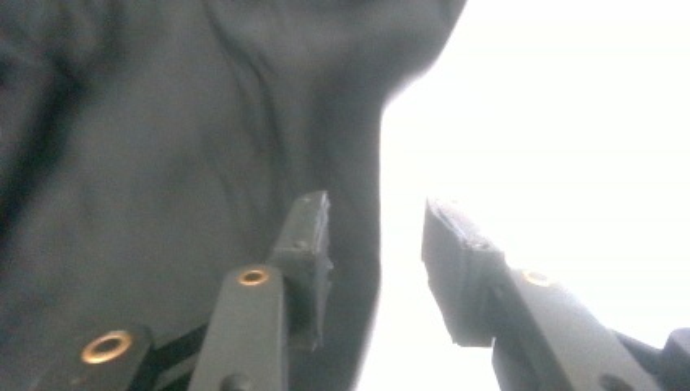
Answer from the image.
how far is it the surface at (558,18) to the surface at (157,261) 20.9 centimeters
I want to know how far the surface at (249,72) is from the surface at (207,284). 10.4 centimeters
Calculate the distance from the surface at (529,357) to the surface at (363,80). 12.4 centimeters
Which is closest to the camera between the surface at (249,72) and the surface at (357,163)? the surface at (357,163)
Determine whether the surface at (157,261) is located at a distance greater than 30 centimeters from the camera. no
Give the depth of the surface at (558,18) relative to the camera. 14.3 centimeters
